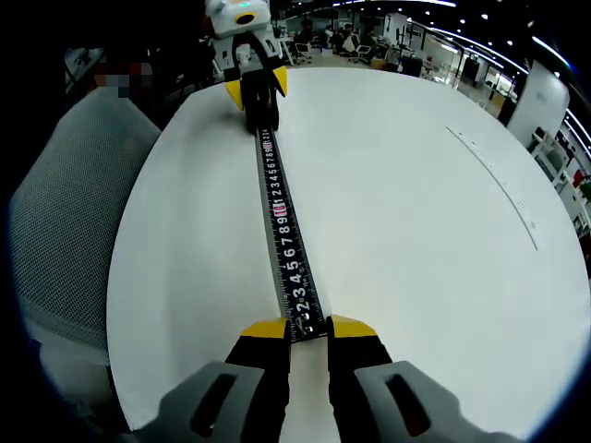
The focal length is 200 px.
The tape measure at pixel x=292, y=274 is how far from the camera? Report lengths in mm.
131 mm
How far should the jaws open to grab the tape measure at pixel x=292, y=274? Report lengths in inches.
1.0 in
